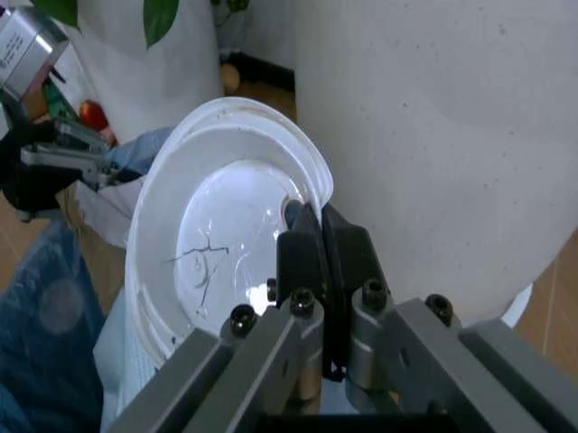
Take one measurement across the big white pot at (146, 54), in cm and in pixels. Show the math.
Physical size ≈ 32.1 cm
Opposite edges: (89, 75), (214, 31)
Size in the image = sqrt((214 - 89)^2 + (75 - 31)^2) = 133 px
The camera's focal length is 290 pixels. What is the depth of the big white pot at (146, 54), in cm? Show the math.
Depth = focal length * physical size / size in the image = 290 * 32.1 / 133 = 70.0 cm
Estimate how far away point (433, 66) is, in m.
0.221
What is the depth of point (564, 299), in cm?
54.6
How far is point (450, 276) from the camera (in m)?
0.332
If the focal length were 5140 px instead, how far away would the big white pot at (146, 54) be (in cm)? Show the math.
Depth = focal length * physical size / size in the image = 5140 * 32.1 / 133 = 1240.6 cm
